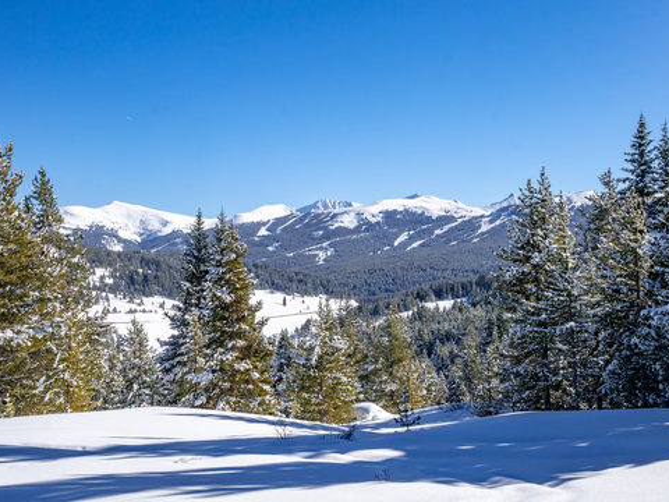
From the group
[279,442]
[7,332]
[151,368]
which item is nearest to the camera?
[279,442]

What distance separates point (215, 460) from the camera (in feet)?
19.9

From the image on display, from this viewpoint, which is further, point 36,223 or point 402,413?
point 36,223

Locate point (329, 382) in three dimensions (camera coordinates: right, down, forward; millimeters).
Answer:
(-284, 8711, 29127)

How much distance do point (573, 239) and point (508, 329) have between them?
569cm

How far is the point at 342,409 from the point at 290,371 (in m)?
6.81

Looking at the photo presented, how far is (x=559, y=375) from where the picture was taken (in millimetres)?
20471

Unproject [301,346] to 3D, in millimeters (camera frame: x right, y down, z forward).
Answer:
(-2285, 6781, 31360)

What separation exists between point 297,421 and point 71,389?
1542cm

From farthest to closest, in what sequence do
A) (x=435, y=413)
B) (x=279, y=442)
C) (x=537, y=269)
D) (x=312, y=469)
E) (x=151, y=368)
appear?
(x=151, y=368) → (x=435, y=413) → (x=537, y=269) → (x=279, y=442) → (x=312, y=469)

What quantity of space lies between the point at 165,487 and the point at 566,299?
19.9m

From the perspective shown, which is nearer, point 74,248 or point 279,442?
point 279,442

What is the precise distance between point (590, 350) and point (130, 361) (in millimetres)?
35328

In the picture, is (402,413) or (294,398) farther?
(294,398)

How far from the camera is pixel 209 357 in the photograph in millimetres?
21698

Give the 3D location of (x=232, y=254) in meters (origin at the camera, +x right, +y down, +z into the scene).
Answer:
(-5.07, 0.17, 22.13)

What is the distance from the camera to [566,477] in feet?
17.3

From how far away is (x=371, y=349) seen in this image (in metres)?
50.6

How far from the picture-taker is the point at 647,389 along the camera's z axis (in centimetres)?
1932

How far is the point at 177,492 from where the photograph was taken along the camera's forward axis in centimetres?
416

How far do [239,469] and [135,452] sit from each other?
2124mm

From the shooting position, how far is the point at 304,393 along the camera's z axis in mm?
28845

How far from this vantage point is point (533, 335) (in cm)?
2020
